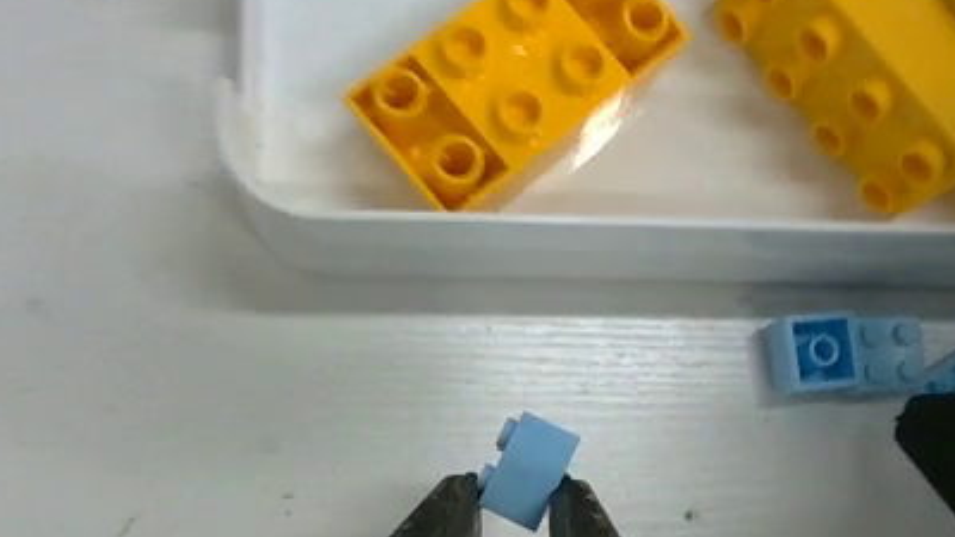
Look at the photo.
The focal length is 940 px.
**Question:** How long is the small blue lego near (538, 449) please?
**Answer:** 1.6 cm

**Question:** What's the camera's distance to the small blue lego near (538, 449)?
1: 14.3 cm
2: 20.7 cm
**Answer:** 1

